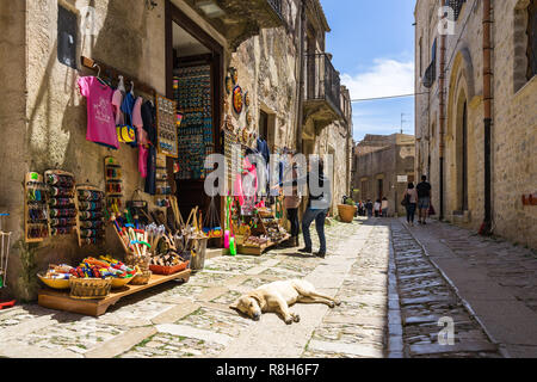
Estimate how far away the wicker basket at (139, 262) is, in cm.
403.7
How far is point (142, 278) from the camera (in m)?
3.834
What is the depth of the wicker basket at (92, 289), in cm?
325.8
